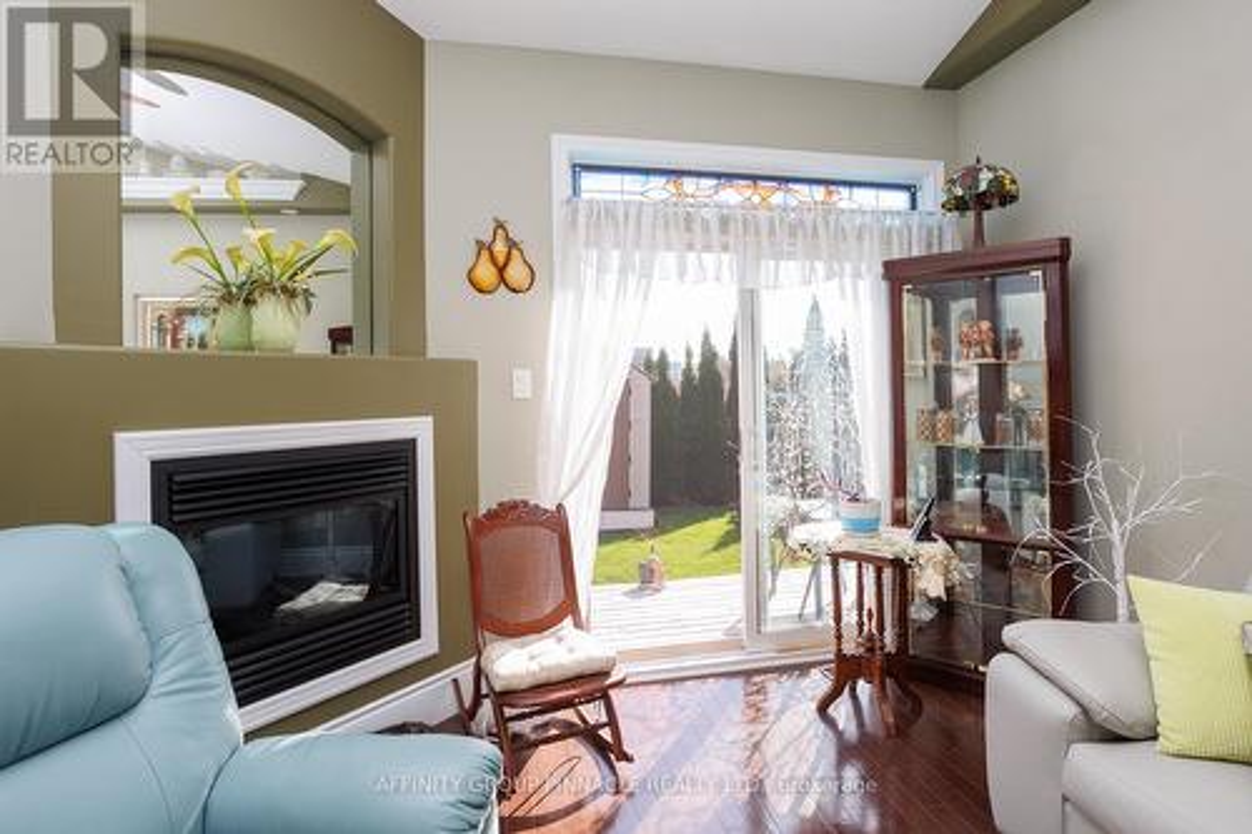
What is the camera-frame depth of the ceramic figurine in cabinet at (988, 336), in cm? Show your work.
Opposite edges: (986, 318), (986, 360)
Real span across the line of sight ≈ 18.5 cm
Apparent span = 360 − 318 = 42 px
Focal length ≈ 640 px
Depth = focal length × real span ÷ apparent span = 640 × 18.5 ÷ 42 = 281.9 cm
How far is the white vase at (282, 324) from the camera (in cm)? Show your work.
Opposite edges: (251, 314), (307, 314)
Real span across the line of sight ≈ 18.5 cm
Apparent span = 307 − 251 = 56 px
Depth = focal length × real span ÷ apparent span = 640 × 18.5 ÷ 56 = 211.4 cm
